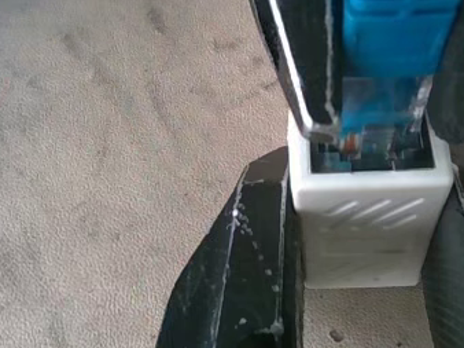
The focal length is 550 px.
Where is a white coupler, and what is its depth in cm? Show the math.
Pixel: (364, 216)
Opposite edges: (293, 200), (444, 200)
Size in the image = 444 - 293 = 151 px
True size ≈ 2.3 cm
Depth = focal length · true size / size in the image = 550 · 2.3 / 151 = 8.4 cm
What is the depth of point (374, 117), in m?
0.074
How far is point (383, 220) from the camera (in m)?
0.084
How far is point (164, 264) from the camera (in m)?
0.095
